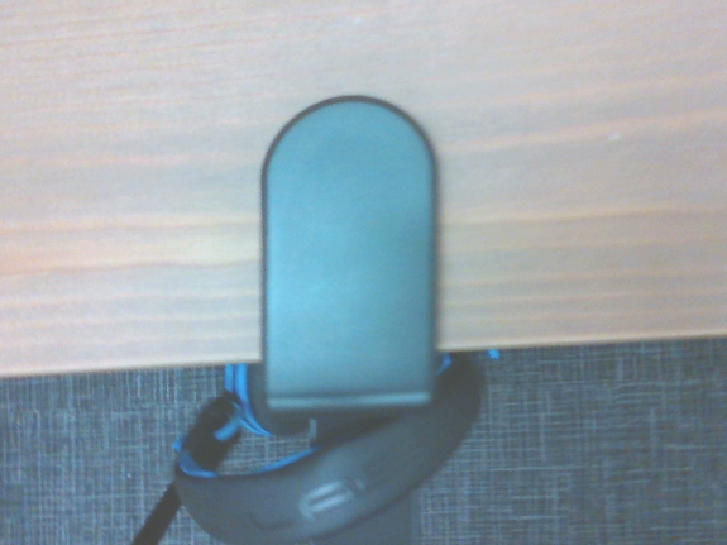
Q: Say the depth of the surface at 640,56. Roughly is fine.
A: 7 inches
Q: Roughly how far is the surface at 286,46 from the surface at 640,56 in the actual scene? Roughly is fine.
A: 3 inches
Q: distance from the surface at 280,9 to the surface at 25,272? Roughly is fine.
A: 3 inches
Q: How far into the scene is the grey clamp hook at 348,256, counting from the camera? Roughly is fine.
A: 6 inches
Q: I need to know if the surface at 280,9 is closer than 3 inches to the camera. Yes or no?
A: No
